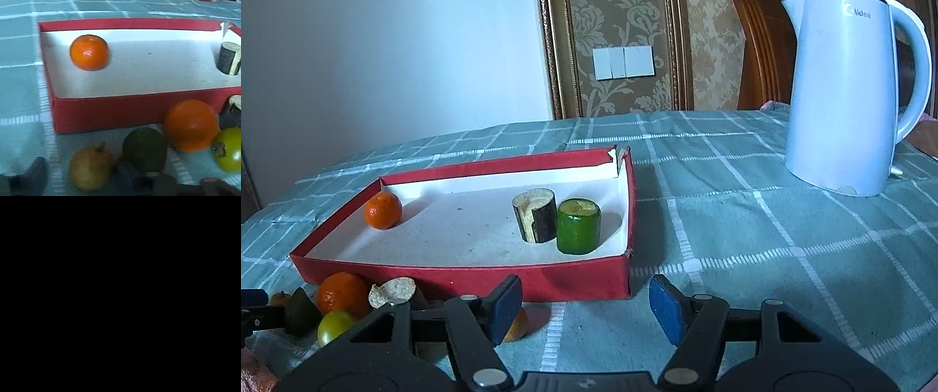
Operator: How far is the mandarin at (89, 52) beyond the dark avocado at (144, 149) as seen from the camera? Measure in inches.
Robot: 4.4 inches
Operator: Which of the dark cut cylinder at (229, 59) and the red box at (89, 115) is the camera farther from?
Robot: the dark cut cylinder
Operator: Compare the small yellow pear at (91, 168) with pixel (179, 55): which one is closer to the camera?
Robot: the small yellow pear at (91, 168)
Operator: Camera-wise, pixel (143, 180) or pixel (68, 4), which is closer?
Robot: pixel (143, 180)
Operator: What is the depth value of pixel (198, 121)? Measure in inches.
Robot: 7.5 inches
